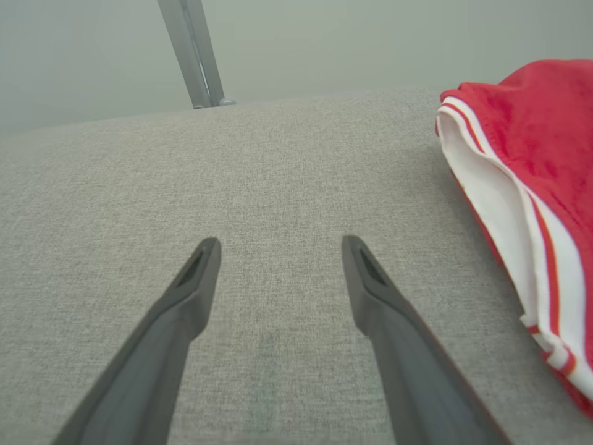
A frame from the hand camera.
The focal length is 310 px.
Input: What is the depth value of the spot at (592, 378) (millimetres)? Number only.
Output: 114
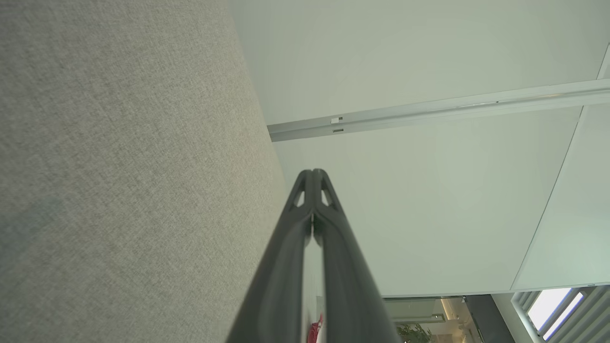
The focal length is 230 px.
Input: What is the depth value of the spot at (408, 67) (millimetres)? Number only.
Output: 637
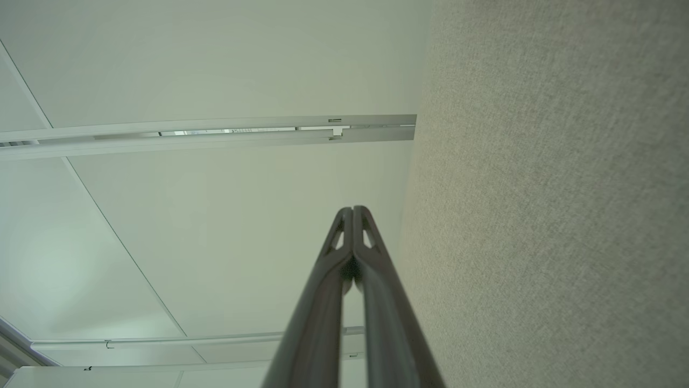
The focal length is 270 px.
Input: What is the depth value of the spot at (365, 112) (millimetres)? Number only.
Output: 710
